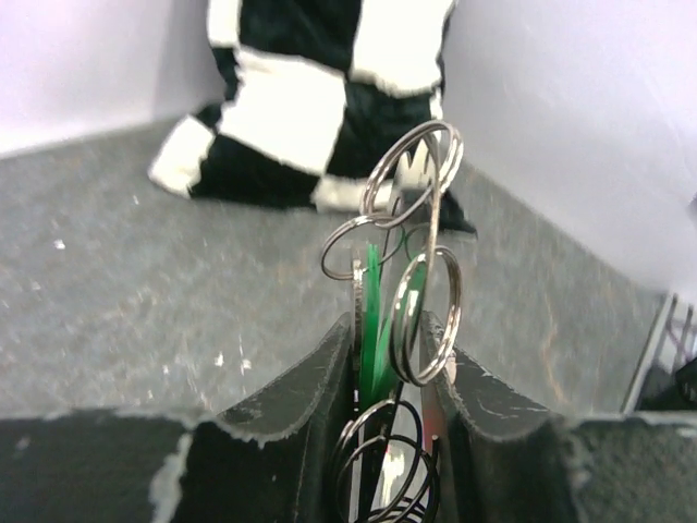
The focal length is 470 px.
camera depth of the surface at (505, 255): 699 millimeters.
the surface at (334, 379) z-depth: 95 millimeters.
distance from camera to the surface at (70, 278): 472 millimeters.
